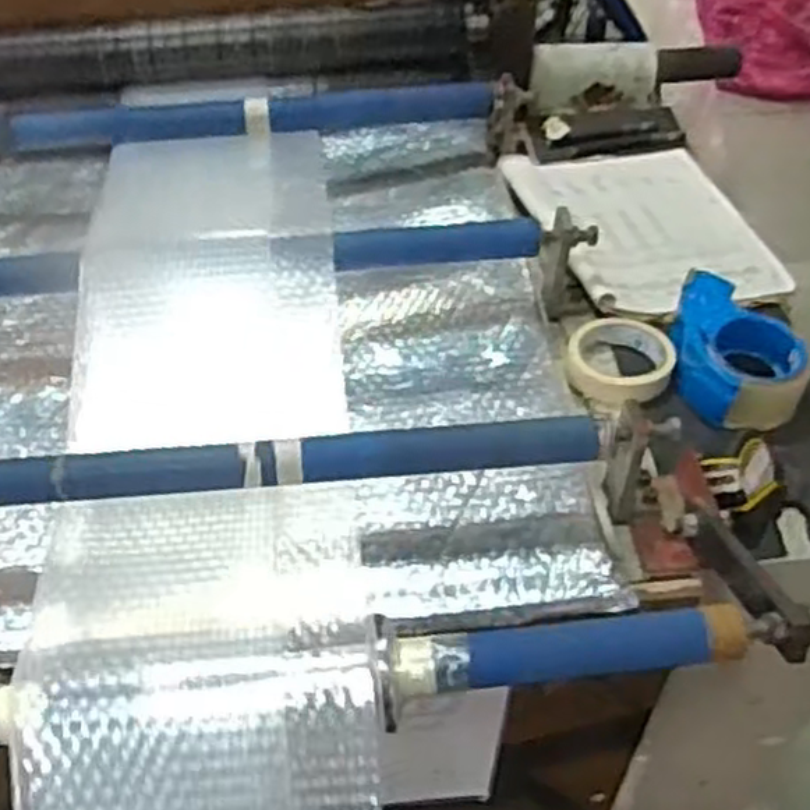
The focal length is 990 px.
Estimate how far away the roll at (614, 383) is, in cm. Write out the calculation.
Endpoints: (565, 361), (676, 361)
Physical size ≈ 10.3 cm
Apparent size = 676 − 565 = 111 px
Distance = focal length × physical size / apparent size = 990 × 10.3 / 111 = 91.9 cm
